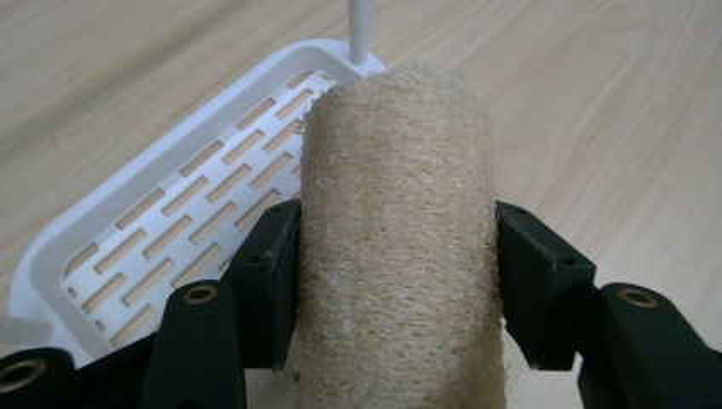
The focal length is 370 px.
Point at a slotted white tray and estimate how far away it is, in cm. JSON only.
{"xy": [152, 234], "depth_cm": 14.6}
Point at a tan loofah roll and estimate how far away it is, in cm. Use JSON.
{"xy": [397, 343], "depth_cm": 6.3}
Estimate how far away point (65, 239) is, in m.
0.135
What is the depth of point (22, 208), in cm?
15.2
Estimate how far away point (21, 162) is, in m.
0.160
